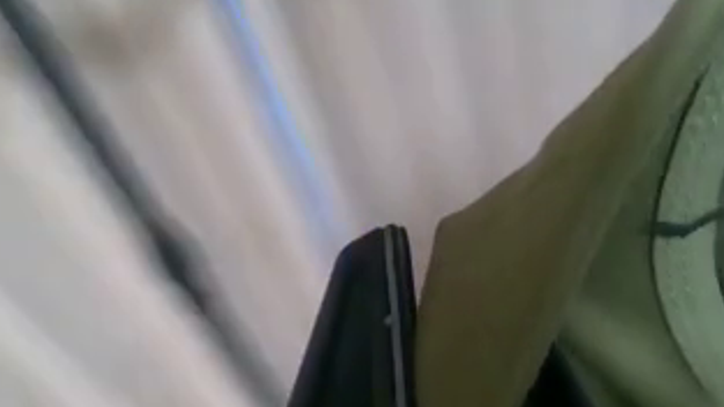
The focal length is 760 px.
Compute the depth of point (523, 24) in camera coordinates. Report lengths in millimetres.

About 868 mm

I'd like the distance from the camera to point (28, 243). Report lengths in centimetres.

About 90.2 cm

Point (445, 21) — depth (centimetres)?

About 82.5 cm

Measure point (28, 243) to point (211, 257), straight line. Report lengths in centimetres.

About 22.6 cm

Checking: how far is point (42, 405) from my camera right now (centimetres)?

About 109.7 cm

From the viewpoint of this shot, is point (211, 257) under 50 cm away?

No

